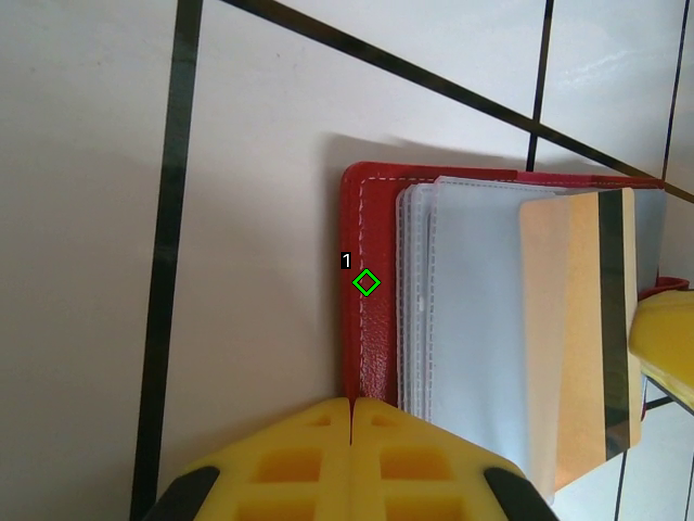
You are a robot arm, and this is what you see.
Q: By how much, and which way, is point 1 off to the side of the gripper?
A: right 0.3 centimetres
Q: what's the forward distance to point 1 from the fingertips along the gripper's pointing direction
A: approximately 0.9 centimetres
